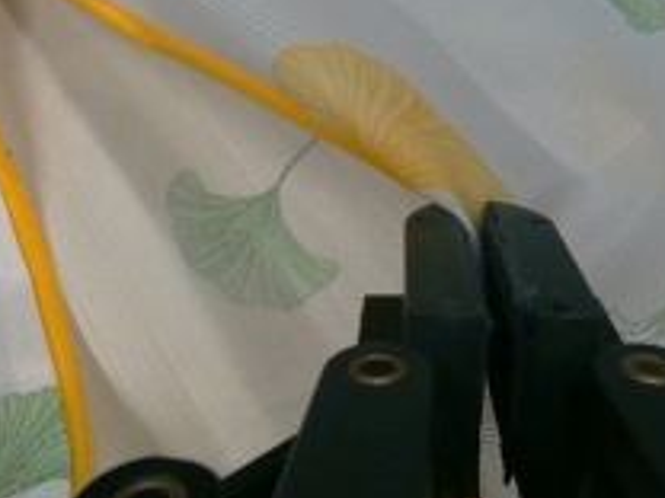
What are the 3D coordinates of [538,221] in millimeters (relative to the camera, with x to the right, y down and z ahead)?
(33, -4, 108)

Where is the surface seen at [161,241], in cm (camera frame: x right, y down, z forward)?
(-4.7, -0.2, 20.3)

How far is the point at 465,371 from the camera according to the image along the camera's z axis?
0.265 feet

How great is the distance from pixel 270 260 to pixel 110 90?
0.246 ft

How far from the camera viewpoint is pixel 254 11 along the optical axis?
18.0 centimetres

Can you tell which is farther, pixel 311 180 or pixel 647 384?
pixel 311 180

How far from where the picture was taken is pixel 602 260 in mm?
188

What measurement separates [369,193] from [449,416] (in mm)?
125

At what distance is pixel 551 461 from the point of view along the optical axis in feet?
0.259

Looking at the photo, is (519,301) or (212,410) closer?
(519,301)

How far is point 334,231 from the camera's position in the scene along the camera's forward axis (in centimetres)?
20.0

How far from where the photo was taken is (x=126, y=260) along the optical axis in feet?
0.663

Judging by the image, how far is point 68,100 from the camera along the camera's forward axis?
0.720ft

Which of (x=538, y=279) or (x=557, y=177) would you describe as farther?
(x=557, y=177)

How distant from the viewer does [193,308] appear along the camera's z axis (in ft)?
0.644

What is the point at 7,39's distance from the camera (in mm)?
227

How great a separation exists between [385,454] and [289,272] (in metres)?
0.138

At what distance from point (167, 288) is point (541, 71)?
129 millimetres

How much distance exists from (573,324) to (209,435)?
12.9cm

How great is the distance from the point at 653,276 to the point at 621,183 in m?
0.028

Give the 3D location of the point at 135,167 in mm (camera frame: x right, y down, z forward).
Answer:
(-57, -24, 211)
